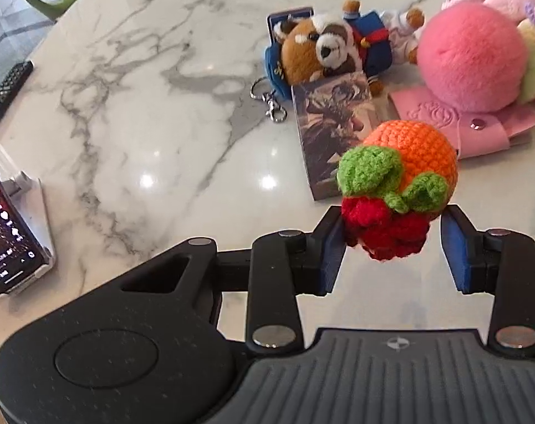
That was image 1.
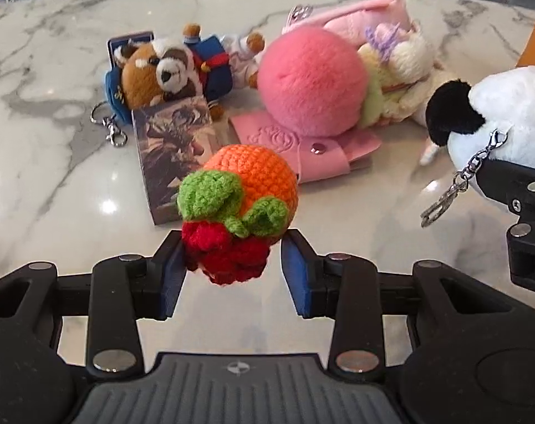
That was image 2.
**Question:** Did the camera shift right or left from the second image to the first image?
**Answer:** left

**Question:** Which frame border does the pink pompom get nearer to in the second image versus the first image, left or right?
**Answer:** left

